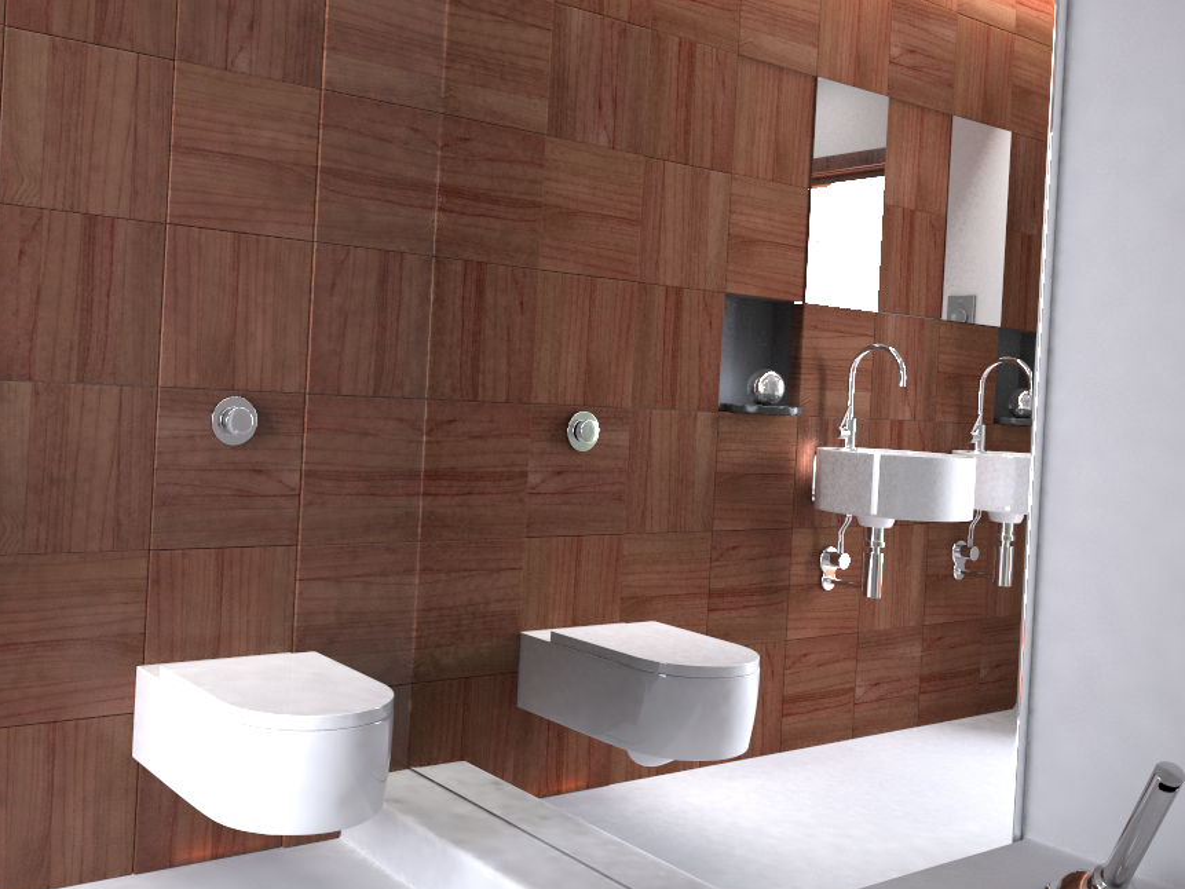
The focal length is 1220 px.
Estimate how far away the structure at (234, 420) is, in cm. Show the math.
Edges: (234, 395), (234, 446)
True size ≈ 10.3 cm
Apparent size = 446 − 395 = 51 px
Distance = focal length × true size / apparent size = 1220 × 10.3 / 51 = 246.4 cm
